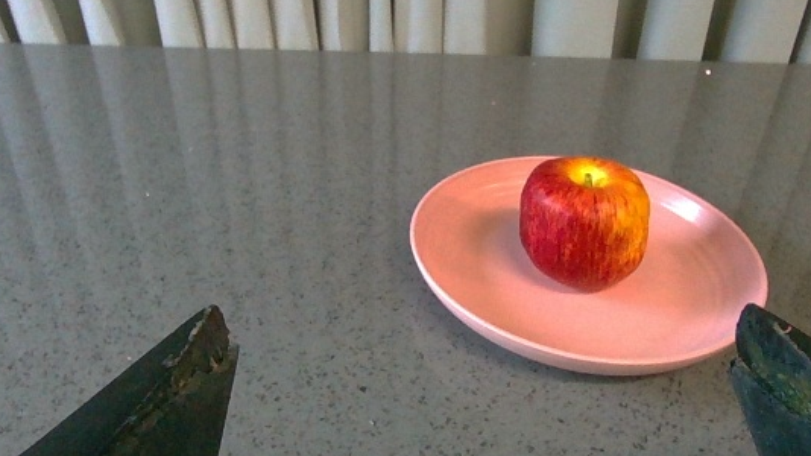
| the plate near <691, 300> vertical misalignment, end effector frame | Down: 14.8 cm. |
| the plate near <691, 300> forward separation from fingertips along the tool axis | 17.5 cm. |
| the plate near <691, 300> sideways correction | Right: 14.0 cm. |
